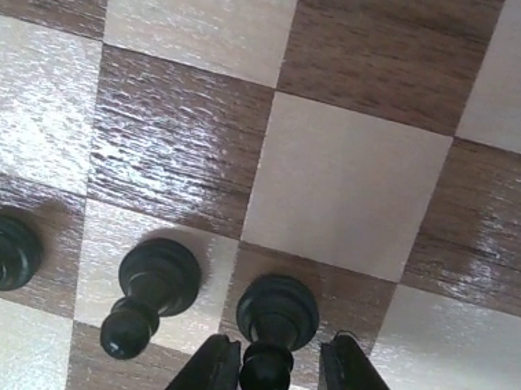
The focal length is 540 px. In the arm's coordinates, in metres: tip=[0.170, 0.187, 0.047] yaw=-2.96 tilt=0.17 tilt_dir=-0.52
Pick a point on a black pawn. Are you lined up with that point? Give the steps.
Black pawn: pixel (275, 312)
Spot straight below the gripper: (284, 366)
Gap right in the image: about -0.002 m
Gap up in the image: about 0.006 m
Image right, in the arm's axes = (cos(yaw), sin(yaw)) = (cos(-2.96), sin(-2.96)) = (-0.984, -0.181)
Image up, in the arm's axes = (-sin(yaw), cos(yaw)) = (0.181, -0.984)
Move = gap right * image right + gap up * image up = -0.002 * (-0.984, -0.181) + 0.006 * (0.181, -0.984) = (0.003, -0.006) m
Goal = tip + move = (0.170, 0.187) + (0.003, -0.006) = (0.173, 0.181) m
Distance to move = sqrt(0.003^2 + (-0.006)^2) = 0.007 m
Lined up (within 0.02 m)? 0.007 < 0.02, so yes
